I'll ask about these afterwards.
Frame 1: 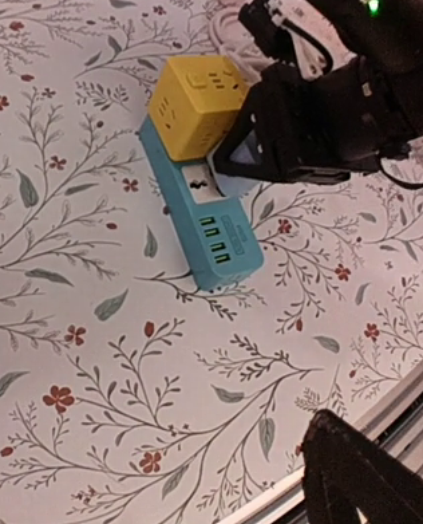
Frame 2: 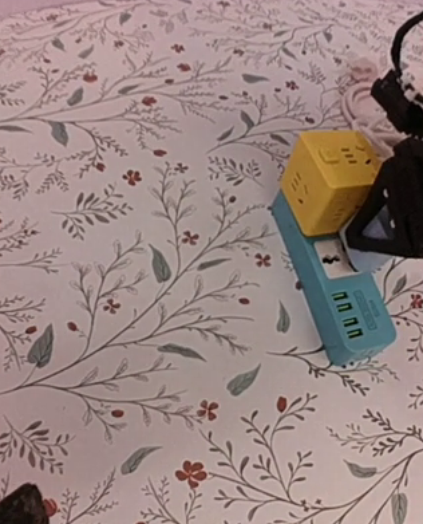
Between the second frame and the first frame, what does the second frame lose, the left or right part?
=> right
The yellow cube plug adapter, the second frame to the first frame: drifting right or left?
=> left
